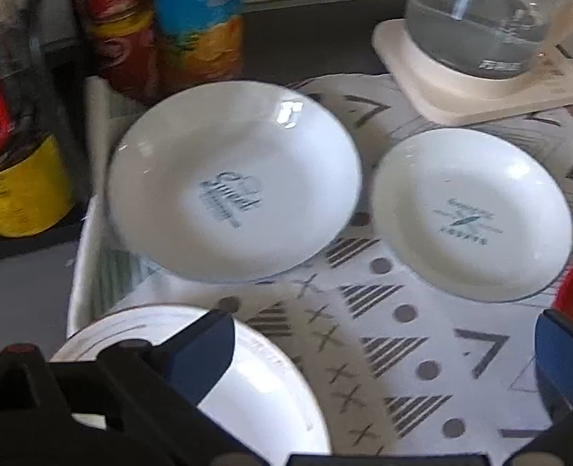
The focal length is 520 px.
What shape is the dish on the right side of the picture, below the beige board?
It is round.
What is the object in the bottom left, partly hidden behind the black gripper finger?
a white plate
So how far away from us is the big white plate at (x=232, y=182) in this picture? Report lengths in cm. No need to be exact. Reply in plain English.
Approximately 42 cm.
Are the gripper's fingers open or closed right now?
open
